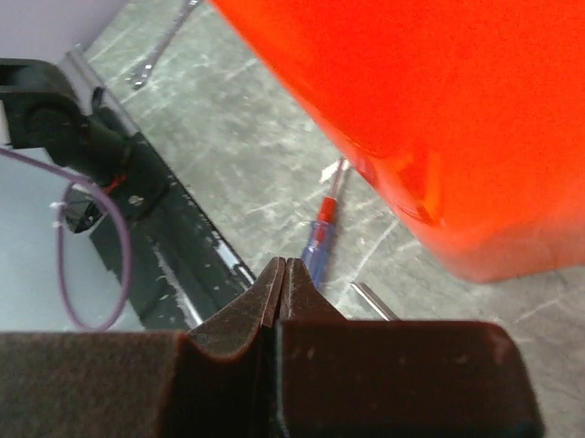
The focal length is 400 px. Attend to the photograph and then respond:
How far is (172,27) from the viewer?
0.554 meters

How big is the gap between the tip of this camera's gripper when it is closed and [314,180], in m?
0.224

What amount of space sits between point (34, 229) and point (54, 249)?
0.206 ft

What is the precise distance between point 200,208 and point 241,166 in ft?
0.206

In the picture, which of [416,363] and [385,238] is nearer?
[416,363]

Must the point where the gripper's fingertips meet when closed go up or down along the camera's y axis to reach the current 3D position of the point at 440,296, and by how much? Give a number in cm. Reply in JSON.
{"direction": "down", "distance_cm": 3.8}

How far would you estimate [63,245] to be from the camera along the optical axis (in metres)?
0.497

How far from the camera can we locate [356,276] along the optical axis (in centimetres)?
31.9

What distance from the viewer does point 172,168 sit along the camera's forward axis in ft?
1.505

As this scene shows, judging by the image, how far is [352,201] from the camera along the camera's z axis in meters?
0.342

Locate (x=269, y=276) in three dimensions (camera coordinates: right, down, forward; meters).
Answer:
(-0.007, 0.017, 0.120)

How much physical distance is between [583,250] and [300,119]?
0.265m

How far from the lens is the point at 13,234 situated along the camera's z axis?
0.558 metres

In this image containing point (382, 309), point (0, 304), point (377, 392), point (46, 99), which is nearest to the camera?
point (377, 392)

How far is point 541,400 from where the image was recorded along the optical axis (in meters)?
0.239

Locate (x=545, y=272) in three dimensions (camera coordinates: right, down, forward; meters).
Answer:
(0.170, 0.036, 0.260)

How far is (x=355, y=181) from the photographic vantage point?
0.348m

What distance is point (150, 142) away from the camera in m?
0.491

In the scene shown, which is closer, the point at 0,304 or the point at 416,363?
the point at 416,363

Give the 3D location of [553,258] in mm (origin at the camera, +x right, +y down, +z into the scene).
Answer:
(162, 25, 239)

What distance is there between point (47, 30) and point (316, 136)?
514 mm

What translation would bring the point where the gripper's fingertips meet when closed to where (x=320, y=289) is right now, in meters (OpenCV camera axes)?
(0.025, 0.041, 0.180)

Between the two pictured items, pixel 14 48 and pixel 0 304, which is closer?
pixel 0 304

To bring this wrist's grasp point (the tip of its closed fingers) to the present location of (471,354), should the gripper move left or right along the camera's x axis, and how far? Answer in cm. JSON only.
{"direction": "right", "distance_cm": 1.7}

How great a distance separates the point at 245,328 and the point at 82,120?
1.330ft

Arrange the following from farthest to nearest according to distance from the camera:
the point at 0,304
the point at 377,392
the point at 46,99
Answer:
the point at 0,304 → the point at 46,99 → the point at 377,392

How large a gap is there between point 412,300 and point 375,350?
0.278m
